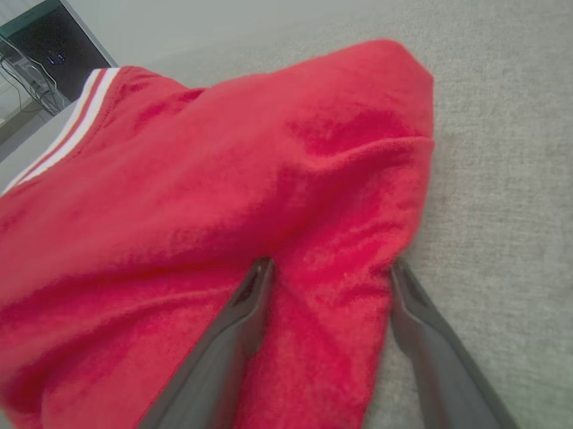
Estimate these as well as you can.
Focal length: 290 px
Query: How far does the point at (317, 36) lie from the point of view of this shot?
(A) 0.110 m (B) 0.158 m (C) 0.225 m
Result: C
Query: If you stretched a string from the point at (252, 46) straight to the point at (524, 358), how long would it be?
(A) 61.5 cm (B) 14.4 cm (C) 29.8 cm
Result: C
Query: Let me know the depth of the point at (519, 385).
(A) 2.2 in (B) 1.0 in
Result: A
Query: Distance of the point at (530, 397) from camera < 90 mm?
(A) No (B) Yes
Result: B
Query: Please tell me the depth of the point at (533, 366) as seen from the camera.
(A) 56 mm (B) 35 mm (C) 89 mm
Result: A
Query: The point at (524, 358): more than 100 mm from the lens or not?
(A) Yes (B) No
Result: B
